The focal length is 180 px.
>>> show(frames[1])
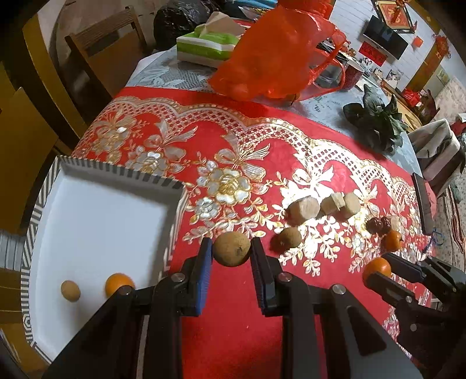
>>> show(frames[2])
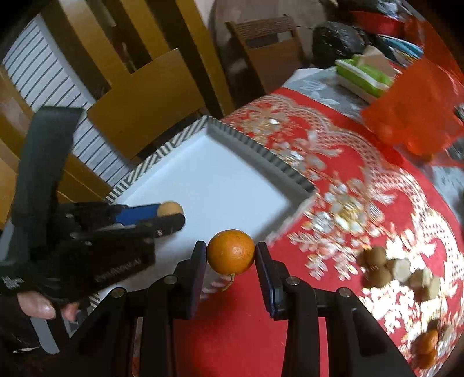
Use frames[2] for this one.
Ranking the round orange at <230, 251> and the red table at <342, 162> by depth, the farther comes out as the red table.
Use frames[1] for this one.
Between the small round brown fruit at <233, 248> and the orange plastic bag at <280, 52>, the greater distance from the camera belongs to the orange plastic bag.
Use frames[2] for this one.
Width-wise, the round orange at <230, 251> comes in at 0.033 m.
